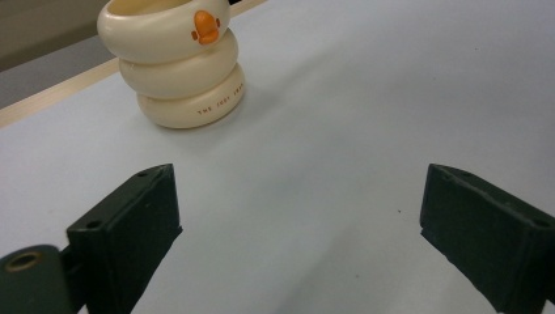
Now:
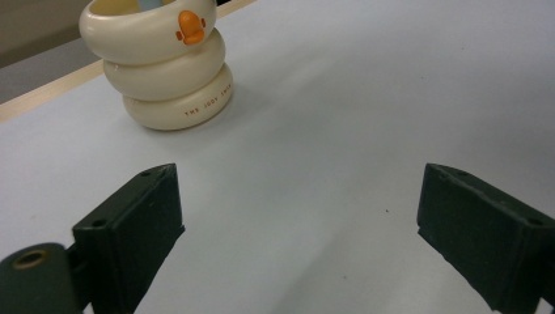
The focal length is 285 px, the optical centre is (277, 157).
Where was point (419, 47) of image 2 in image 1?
[431, 48]
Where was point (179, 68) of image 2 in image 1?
[193, 67]
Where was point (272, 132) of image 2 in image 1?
[283, 132]
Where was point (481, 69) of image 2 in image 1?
[494, 71]
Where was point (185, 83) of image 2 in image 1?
[198, 82]
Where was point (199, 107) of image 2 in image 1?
[212, 106]
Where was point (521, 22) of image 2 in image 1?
[537, 23]
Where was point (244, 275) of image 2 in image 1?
[255, 271]
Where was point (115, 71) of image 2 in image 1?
[131, 69]
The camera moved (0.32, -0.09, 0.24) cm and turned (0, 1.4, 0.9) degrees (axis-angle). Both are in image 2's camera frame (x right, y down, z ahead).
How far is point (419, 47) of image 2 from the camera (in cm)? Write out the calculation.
Match in image 1: (431, 48)
Lens distortion: small
Without the rotation = (431, 48) rotated by (0, -1.4, -0.9) degrees = (420, 47)
Disparity in x = 420 - 419 = 1 px, too small to triangulate
Depth: about 31.8 cm
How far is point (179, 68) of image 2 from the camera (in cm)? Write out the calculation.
Match in image 1: (193, 67)
Lens distortion: small
Without the rotation = (193, 67) rotated by (0, -1.4, -0.9) degrees = (184, 68)
Disparity in x = 184 - 179 = 5 px, too small to triangulate
Depth: about 21.6 cm
